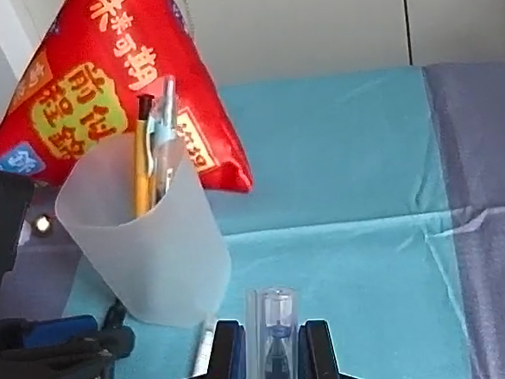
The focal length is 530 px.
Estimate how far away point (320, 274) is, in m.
0.31
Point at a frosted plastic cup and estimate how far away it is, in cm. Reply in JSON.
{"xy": [167, 262], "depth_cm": 26.5}
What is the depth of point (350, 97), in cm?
42.6
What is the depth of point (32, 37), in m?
0.72
